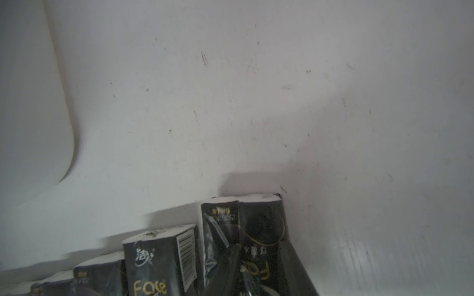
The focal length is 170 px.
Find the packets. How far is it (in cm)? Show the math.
Position in the image: (159, 259)
Endpoints: (125, 260), (196, 259)
Size in pixels = √((196 − 125)² + (260 − 259)²) = 71 px
Physical size ≈ 4.1 cm
Depth = focal length × physical size ÷ size in pixels = 170 × 4.1 ÷ 71 = 9.8 cm
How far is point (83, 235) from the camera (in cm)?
14.4
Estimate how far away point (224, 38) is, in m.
0.117
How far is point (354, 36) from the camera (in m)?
0.098
